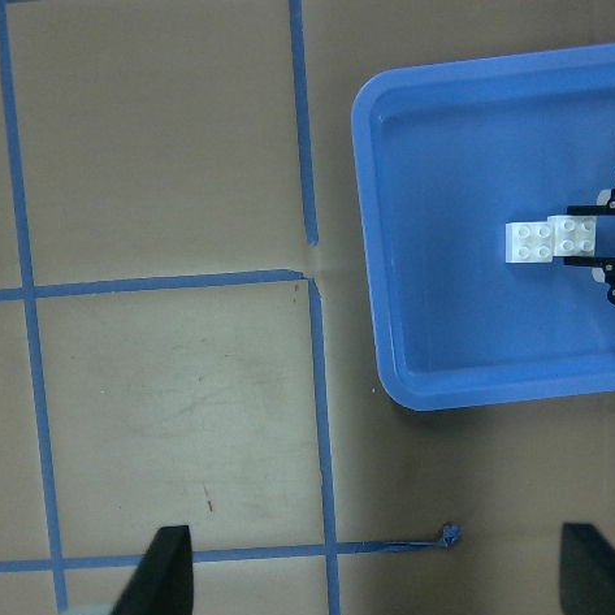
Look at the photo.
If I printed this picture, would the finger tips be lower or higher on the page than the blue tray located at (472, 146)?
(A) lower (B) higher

A

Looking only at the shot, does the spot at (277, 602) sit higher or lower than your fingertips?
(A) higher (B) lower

B

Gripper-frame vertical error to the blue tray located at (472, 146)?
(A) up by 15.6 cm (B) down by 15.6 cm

A

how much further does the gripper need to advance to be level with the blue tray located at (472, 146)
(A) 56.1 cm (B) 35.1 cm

B

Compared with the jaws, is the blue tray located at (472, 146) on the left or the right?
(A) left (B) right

B

